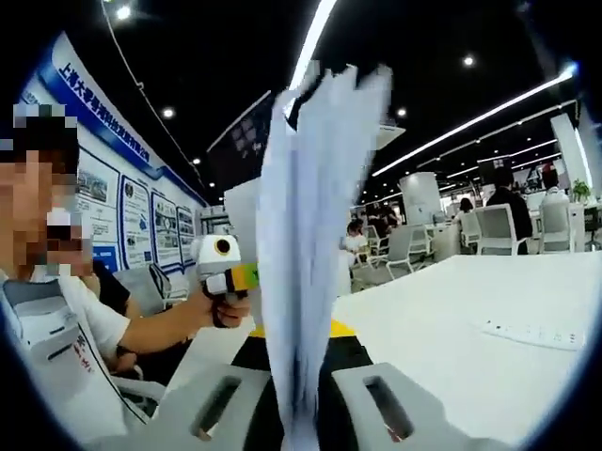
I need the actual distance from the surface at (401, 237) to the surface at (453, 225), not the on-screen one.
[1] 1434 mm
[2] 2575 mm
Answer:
1
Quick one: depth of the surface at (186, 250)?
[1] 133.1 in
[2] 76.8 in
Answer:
1
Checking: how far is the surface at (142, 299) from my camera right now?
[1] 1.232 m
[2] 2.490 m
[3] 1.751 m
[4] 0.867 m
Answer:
1
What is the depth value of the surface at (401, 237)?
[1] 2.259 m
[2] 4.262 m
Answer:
1
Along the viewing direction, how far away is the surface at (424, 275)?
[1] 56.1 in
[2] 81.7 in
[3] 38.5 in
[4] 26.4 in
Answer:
4
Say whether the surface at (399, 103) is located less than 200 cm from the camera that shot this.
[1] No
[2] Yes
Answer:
1
